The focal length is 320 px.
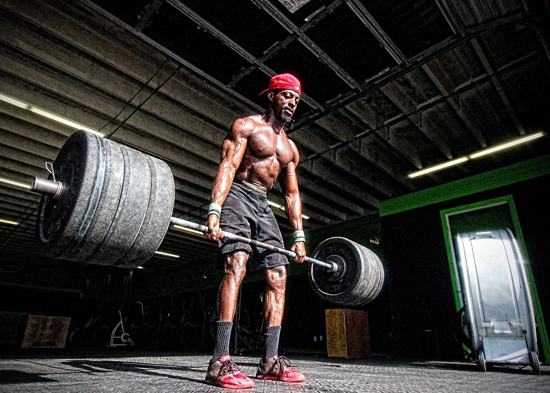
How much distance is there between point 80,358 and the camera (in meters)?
3.32

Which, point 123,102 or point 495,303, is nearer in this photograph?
point 495,303

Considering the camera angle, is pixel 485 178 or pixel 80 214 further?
pixel 485 178

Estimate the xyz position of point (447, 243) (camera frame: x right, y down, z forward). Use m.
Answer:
(2.79, 0.76, 5.25)

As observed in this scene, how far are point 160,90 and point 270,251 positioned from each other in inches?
112

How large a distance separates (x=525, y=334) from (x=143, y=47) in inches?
161

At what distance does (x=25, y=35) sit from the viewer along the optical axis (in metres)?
3.16

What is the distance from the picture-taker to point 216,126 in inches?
181

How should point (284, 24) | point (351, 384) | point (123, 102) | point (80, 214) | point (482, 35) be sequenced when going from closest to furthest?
point (80, 214) → point (351, 384) → point (284, 24) → point (482, 35) → point (123, 102)

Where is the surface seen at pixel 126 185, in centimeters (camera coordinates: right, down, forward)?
(-56, -4, 121)

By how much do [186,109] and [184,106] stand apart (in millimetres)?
54

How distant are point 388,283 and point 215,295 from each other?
4788 millimetres

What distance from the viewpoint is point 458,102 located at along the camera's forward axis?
13.7 feet

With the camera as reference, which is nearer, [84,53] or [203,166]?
[84,53]

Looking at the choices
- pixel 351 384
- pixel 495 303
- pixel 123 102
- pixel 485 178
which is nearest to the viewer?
pixel 351 384

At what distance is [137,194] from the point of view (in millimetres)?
1228

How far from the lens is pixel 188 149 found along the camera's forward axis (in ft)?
15.7

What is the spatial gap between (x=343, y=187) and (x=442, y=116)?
2.13 m

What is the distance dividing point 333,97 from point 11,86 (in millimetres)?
3647

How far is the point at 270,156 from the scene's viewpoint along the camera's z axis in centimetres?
201

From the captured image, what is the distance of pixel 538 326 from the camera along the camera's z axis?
13.6 ft

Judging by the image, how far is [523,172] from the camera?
491 cm

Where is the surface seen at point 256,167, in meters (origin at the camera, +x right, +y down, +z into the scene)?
(-0.11, -0.17, 1.95)
